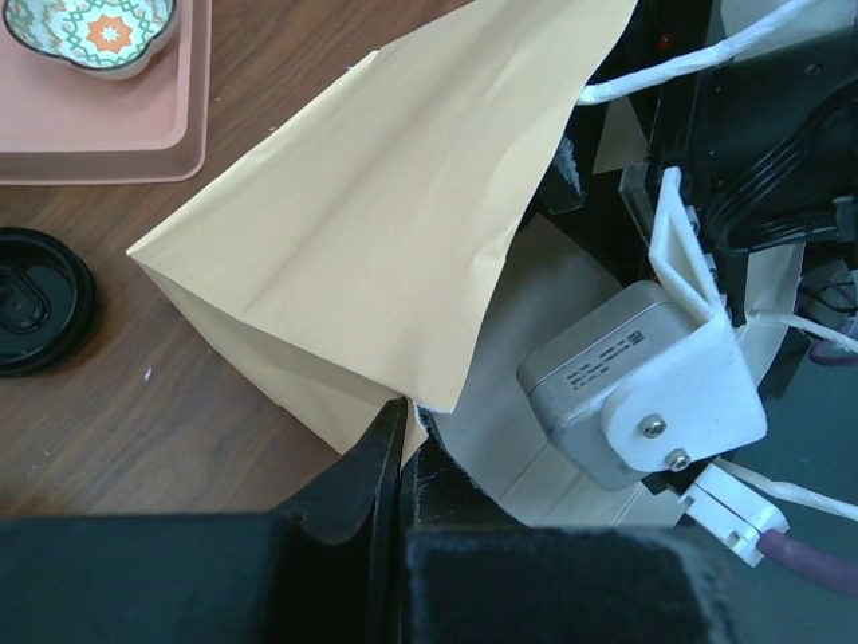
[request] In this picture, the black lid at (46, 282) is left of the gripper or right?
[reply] left
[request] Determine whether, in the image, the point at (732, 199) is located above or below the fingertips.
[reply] above
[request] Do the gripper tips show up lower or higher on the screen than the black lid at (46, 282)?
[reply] lower
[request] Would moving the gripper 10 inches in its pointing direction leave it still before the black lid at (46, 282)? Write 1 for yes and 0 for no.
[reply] 0
